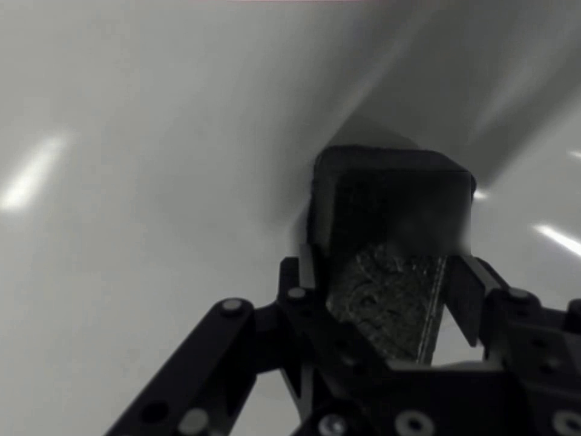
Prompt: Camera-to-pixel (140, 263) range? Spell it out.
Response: eighteen centimetres

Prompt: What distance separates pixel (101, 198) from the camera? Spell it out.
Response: seventeen centimetres

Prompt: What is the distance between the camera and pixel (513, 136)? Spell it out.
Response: eighteen centimetres

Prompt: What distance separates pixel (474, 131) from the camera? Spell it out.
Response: eighteen centimetres

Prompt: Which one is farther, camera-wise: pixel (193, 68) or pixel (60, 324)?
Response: pixel (60, 324)

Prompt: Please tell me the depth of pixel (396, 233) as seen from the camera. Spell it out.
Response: fourteen centimetres

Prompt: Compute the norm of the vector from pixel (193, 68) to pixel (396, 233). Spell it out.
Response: ten centimetres

